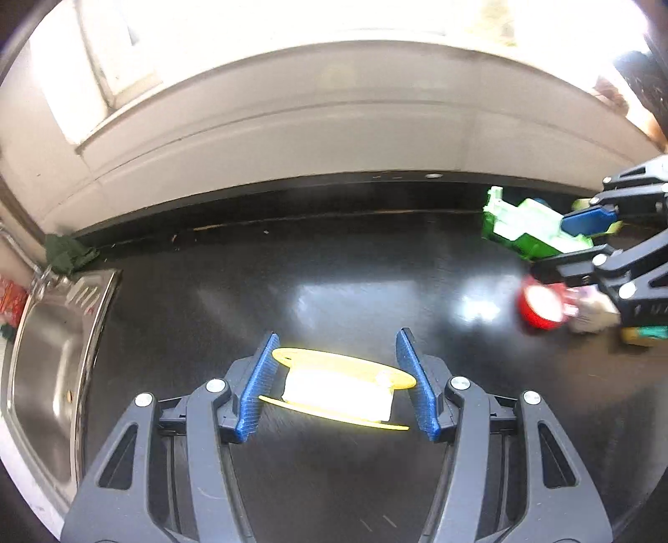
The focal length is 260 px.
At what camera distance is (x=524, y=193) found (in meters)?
0.221

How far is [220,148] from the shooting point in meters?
0.210

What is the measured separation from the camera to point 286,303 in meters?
0.213

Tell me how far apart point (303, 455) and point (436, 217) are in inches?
9.74

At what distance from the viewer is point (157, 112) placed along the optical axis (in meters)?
0.164

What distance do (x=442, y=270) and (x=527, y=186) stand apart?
152 mm

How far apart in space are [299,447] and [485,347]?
15.9 cm

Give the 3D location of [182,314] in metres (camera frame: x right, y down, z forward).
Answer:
(-0.149, 0.041, 0.216)

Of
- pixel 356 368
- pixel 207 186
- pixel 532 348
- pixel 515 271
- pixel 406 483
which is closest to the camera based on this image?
pixel 356 368

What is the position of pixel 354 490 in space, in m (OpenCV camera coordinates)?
(0.013, 0.147, 0.127)

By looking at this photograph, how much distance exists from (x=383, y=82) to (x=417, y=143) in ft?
0.223

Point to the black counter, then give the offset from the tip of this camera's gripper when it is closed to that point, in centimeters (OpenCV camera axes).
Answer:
(334, 258), offset (0.0, -4.8, 10.4)

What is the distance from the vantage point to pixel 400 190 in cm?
23.8

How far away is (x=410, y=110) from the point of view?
0.590ft

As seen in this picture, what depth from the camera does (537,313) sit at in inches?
6.60

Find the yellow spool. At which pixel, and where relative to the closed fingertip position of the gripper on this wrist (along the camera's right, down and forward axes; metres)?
(337, 391), offset (0.001, 0.003, -0.054)

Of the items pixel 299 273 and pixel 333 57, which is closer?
pixel 333 57

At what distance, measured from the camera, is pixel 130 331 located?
21.0cm

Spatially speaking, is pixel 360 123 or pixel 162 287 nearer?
pixel 360 123
